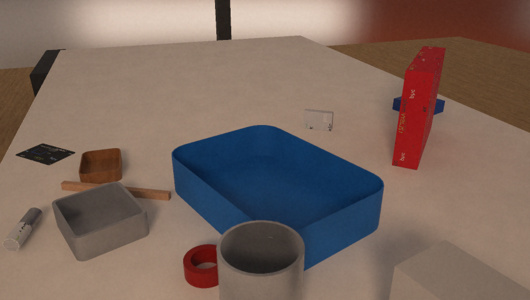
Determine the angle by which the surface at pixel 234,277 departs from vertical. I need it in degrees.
0
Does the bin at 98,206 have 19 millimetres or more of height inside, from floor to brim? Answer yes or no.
yes
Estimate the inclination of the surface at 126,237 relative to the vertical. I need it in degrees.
0
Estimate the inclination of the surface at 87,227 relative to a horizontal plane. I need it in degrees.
0
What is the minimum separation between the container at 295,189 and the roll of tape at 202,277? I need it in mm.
24
